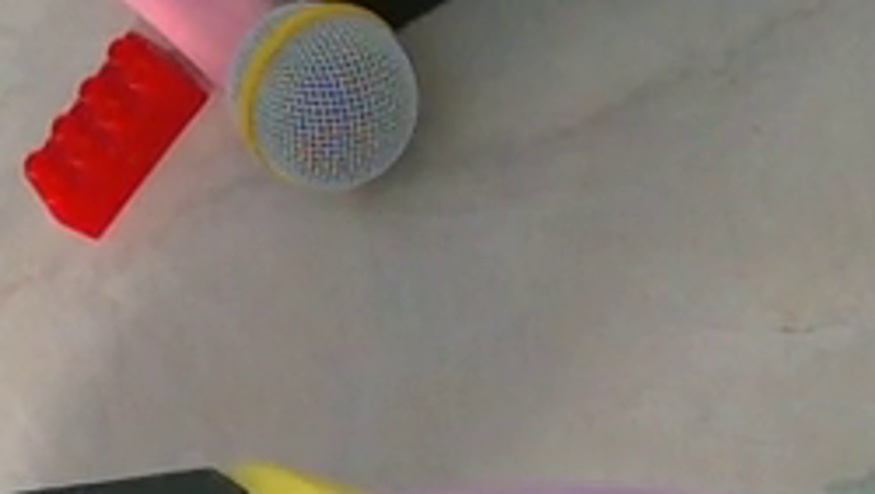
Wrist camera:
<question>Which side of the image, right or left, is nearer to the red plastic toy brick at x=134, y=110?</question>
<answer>left</answer>
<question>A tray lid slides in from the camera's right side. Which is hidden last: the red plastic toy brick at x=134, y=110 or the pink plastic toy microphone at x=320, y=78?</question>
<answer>the red plastic toy brick</answer>
